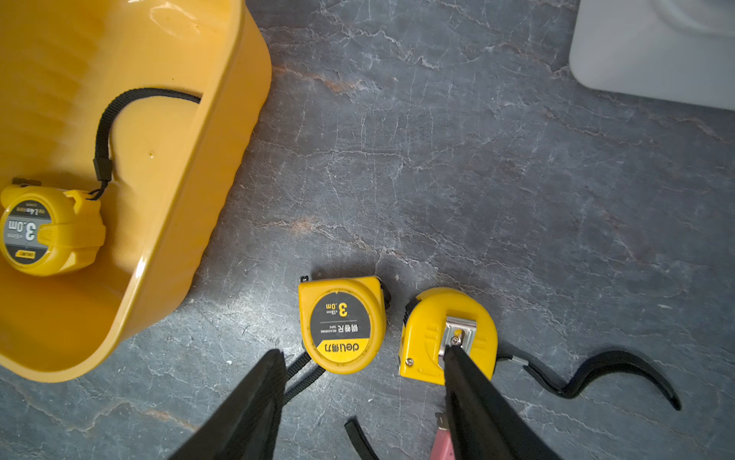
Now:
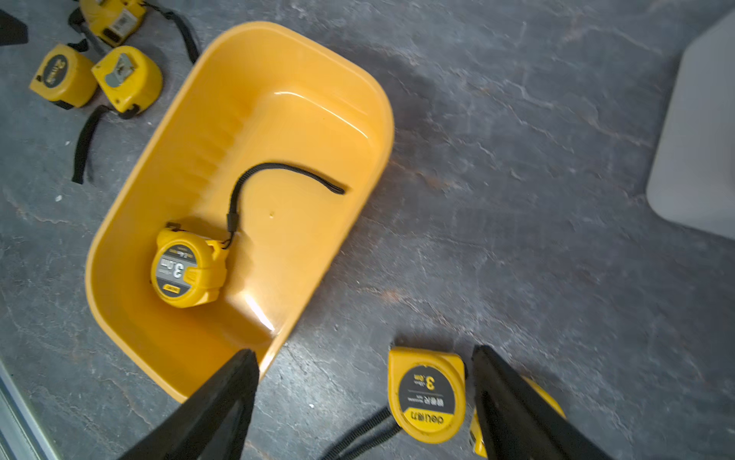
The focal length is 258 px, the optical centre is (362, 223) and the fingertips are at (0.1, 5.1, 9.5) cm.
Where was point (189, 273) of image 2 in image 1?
[43, 232]
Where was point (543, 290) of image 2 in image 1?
[466, 192]
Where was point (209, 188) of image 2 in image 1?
[69, 132]
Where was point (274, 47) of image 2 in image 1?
out of view
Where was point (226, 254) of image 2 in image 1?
[98, 206]
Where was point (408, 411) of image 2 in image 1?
[321, 344]
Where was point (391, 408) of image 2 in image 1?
[305, 345]
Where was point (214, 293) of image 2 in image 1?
[89, 254]
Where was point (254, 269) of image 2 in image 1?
[140, 221]
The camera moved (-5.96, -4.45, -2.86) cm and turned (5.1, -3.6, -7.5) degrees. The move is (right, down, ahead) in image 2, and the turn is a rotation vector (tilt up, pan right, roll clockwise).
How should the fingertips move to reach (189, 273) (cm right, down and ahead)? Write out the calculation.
In image 1: (43, 232)
Lens distortion: small
Corrected for the turn = (43, 232) rotated by (-5.1, 3.6, 7.5) degrees = (81, 216)
Disparity in x = 81 − 189 = -108 px
Pixels from centre = 81 − 362 = -281 px
Depth = (focal length × move right − pixels from centre × move ahead) ÷ disparity = (258 × (-5.96) − (-281) × (-2.86)) ÷ (-108) = (-1537.68 − 803.66) ÷ (-108) = -2341.34 ÷ (-108) = 21.7 cm
Right of the camera ≈ -14.5 cm
Down from the camera ≈ 4.0 cm
From the fingertips = (right, down, depth) − fingertips = (-14.5, 4.0, 21.7) − (0.1, 5.1, 9.5) = (-14.6, -1.1, 12.2) cm
If I closed now, would that point be between the fingertips? no
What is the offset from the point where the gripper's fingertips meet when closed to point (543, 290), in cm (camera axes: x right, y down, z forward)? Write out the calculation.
In image 1: (466, 192)
Lens distortion: small, but non-square pixels can throw off triangulation
Depth ≈ 20.7 cm
Right of the camera ≈ 14.6 cm
Down from the camera ≈ 5.1 cm
From the fingertips = (right, down, depth) − fingertips = (14.6, 5.1, 20.7) − (0.1, 5.1, 9.5) = (14.5, 0.0, 11.2) cm
If I closed now, would that point be between the fingertips? no
